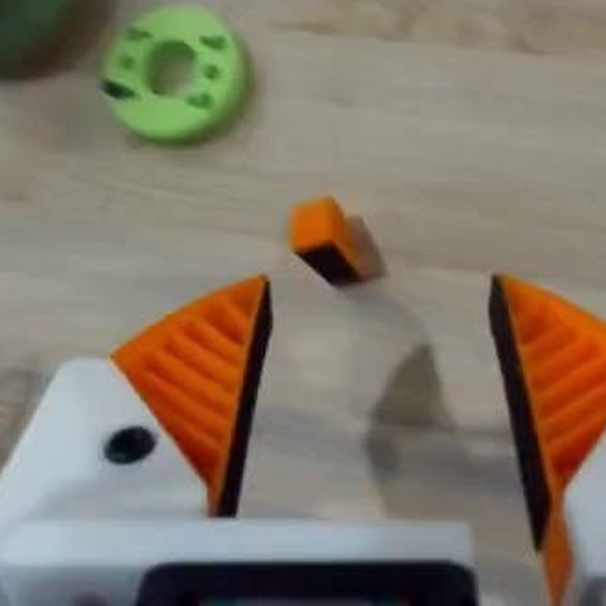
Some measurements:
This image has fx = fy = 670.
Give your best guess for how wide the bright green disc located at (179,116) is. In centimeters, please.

Approximately 9.0 cm.

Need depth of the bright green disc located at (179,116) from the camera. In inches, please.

Roughly 16.7 in from the viewpoint.

